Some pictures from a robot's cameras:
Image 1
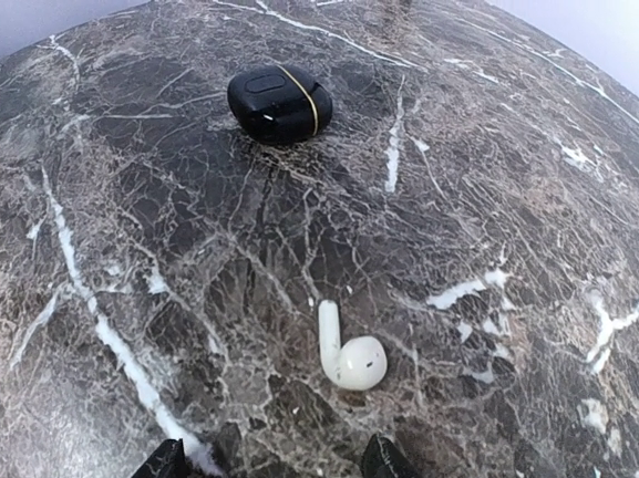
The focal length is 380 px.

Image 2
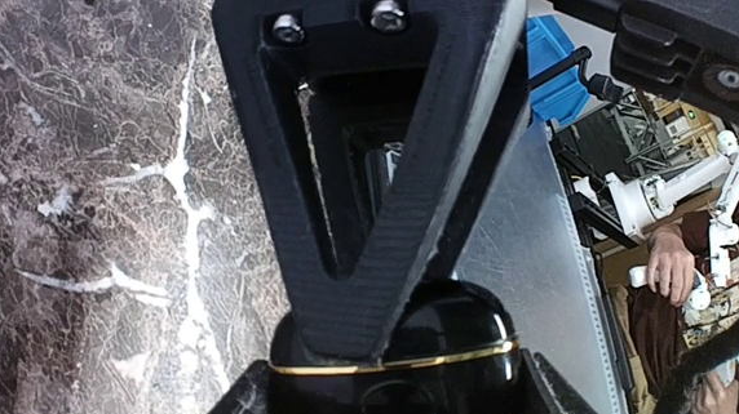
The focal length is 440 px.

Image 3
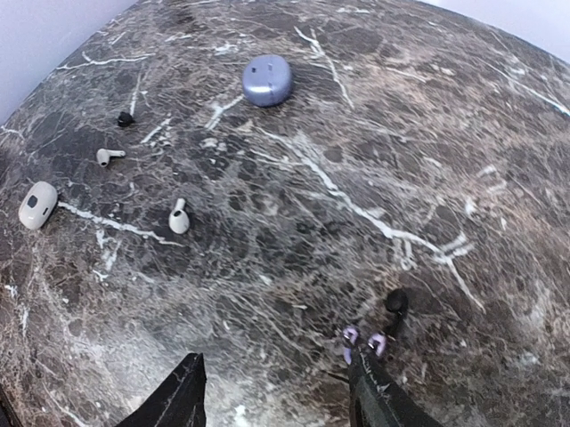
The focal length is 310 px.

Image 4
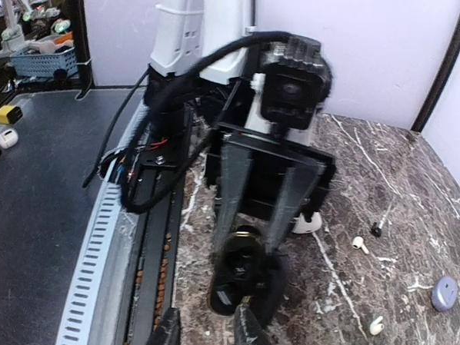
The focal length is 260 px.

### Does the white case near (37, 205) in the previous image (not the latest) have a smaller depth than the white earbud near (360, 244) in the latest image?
yep

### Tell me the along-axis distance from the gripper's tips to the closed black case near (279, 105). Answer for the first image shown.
4.4 inches

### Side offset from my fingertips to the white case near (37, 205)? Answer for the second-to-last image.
left by 9.7 inches

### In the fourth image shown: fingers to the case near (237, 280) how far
1.6 inches

